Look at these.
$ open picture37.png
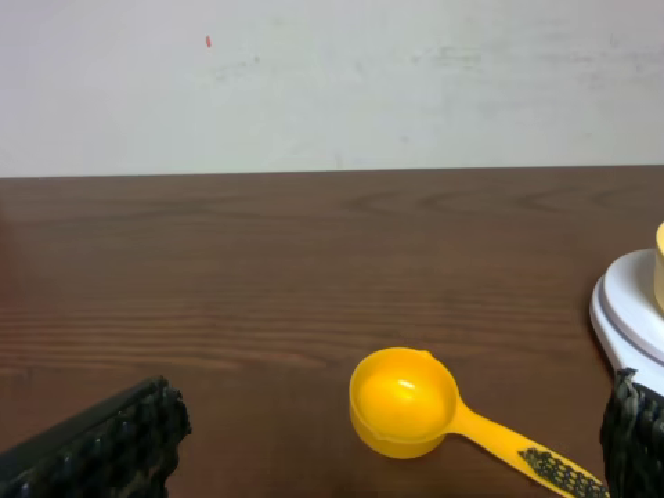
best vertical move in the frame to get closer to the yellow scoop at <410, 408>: down
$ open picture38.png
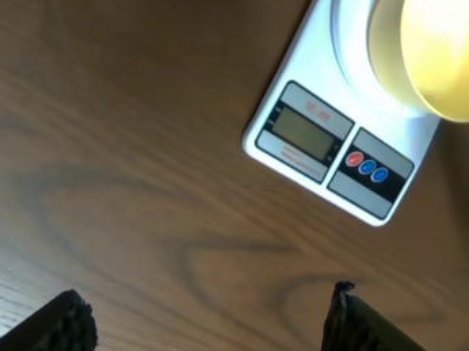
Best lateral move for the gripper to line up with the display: right.
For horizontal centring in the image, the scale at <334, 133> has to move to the left.
